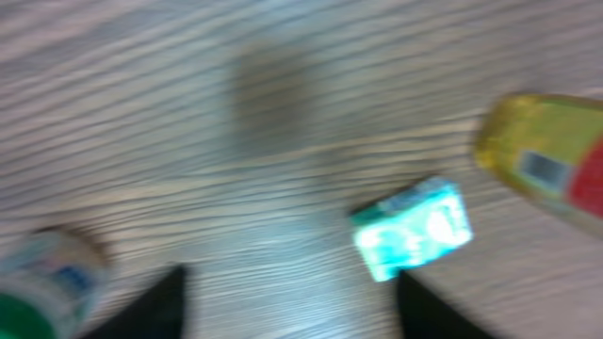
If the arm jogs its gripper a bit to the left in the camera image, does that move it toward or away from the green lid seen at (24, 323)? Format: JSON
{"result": "toward"}
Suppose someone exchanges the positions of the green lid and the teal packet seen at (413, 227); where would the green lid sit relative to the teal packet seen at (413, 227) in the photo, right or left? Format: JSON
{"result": "right"}
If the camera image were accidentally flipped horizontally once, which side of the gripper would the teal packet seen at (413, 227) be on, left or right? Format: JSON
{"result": "left"}
